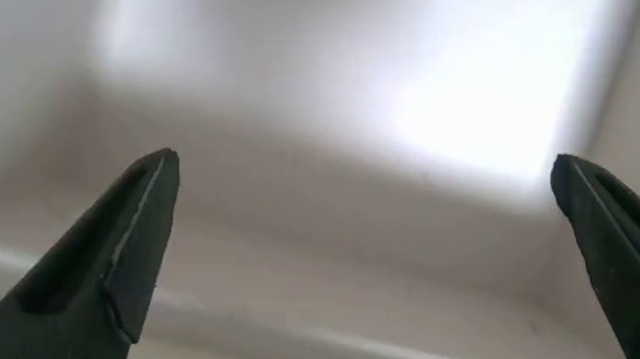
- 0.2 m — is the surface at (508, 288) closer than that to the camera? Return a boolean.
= False
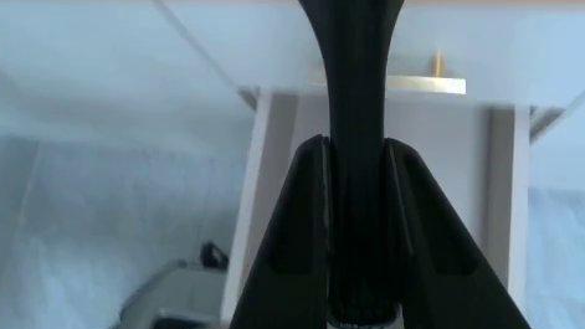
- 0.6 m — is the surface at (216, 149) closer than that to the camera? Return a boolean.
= False
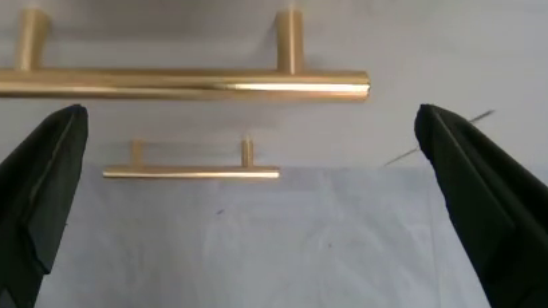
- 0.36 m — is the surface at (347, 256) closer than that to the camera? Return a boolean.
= False
